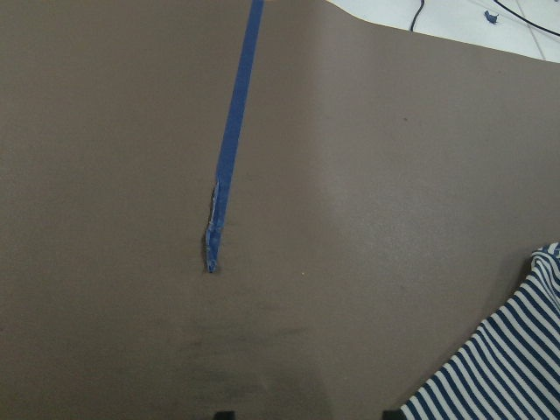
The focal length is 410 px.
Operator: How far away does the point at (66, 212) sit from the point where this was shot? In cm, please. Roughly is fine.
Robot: approximately 21 cm
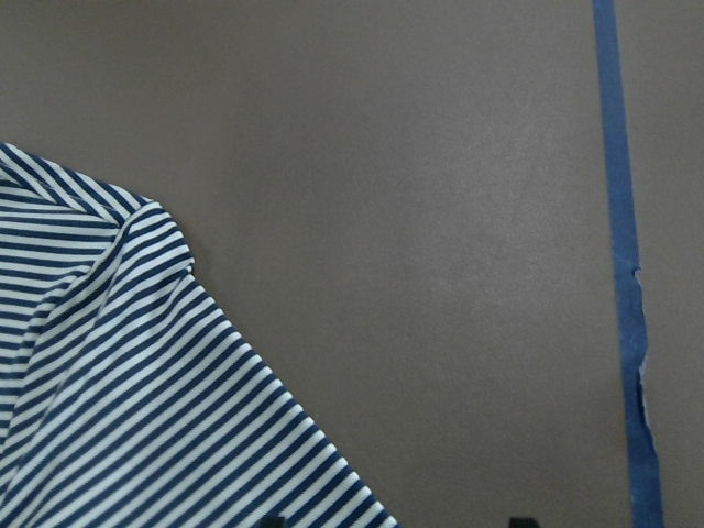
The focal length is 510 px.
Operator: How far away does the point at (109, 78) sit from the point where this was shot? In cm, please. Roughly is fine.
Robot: approximately 26 cm
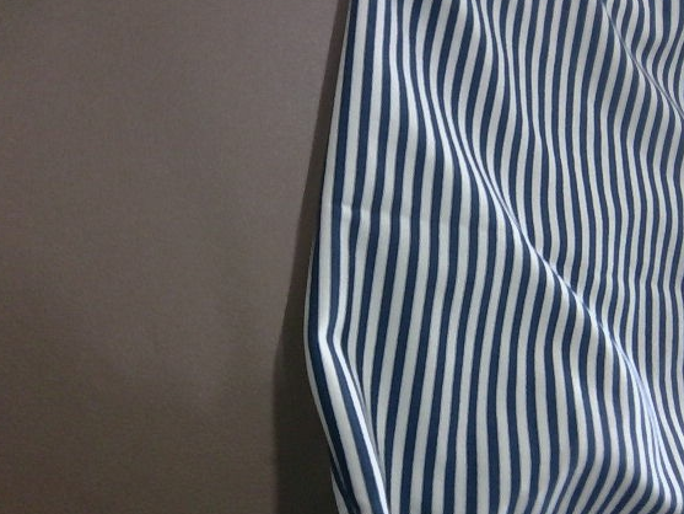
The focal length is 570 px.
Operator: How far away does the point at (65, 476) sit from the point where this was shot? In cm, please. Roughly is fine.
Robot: approximately 14 cm
